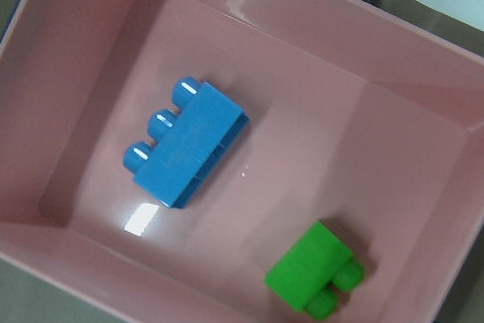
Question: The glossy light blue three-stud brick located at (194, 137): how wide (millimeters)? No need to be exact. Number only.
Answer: 59

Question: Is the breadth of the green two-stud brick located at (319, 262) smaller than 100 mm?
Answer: yes

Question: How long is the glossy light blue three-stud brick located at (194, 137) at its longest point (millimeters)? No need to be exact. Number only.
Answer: 93

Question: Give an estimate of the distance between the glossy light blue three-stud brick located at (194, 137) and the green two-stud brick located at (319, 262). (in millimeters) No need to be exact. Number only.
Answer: 135

